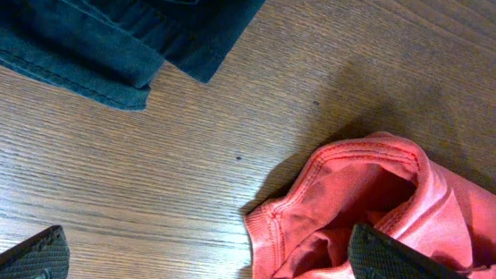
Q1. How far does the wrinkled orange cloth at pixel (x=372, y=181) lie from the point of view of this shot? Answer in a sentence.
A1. Looking through the camera, the wrinkled orange cloth at pixel (x=372, y=181) is about 16.9 centimetres away.

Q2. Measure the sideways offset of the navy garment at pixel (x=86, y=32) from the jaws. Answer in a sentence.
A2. Lining my fingers up with the navy garment at pixel (x=86, y=32) takes a sideways move of 4.3 centimetres left.

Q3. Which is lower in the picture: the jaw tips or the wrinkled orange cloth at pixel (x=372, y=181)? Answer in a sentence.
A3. The jaw tips are lower in the picture.

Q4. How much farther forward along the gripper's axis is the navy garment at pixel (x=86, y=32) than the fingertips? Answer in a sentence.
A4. Only counting the approach direction, the navy garment at pixel (x=86, y=32) is forward of the fingertip plane by 3.5 centimetres.

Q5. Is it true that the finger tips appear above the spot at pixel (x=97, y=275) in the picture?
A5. Yes.

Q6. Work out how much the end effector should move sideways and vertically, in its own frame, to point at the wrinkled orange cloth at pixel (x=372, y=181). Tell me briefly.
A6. Move the gripper 9.5 centimetres right and 2.6 centimetres down.

